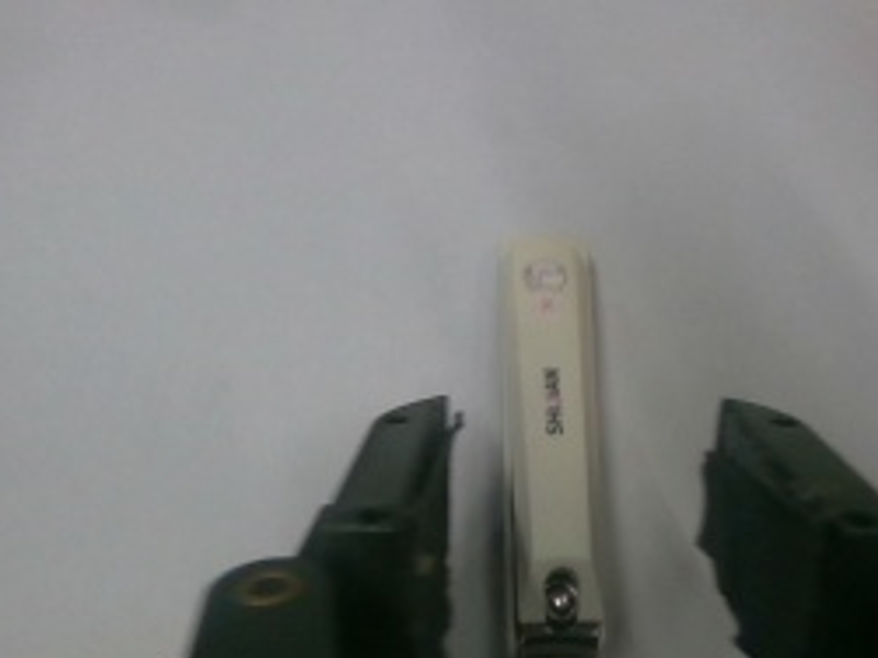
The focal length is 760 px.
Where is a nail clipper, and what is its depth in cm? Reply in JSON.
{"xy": [550, 463], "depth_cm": 10.9}
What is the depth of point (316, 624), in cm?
6.3
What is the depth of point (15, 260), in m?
0.135
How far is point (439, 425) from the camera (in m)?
0.096
